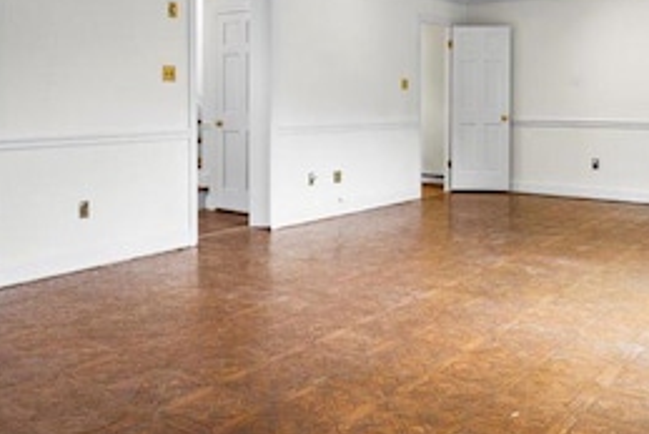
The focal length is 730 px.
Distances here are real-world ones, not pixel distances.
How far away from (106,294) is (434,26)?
21.2 ft

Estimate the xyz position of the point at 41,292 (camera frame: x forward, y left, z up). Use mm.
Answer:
(4712, 1738, -423)

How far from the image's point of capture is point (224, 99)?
7.70 metres

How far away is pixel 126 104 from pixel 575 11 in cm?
565

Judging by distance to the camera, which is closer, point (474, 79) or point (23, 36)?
point (23, 36)

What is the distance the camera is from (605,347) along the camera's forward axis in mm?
3549

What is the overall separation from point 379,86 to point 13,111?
4.14 metres

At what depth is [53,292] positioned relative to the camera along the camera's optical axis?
4.70m

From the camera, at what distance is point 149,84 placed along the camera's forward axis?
5497 millimetres

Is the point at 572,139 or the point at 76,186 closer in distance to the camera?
the point at 76,186

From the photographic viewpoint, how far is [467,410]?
9.56 feet

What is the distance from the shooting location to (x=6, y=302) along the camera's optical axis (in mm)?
4502

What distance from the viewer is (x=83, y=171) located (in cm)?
518

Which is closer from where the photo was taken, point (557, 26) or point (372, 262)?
point (372, 262)

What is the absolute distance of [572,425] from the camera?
9.08ft

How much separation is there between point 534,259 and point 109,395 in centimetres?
334

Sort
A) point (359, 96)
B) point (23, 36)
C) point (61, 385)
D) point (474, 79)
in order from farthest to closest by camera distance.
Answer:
point (474, 79) > point (359, 96) > point (23, 36) > point (61, 385)

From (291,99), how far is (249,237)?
4.47 feet

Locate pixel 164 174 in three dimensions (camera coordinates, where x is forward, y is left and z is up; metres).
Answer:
(5.74, 1.24, 0.37)

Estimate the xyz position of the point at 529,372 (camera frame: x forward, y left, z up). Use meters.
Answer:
(3.27, -0.90, -0.65)

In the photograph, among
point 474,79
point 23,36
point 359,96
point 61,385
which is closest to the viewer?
point 61,385

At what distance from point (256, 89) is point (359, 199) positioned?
1.83 metres

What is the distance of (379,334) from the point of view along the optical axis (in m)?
3.80
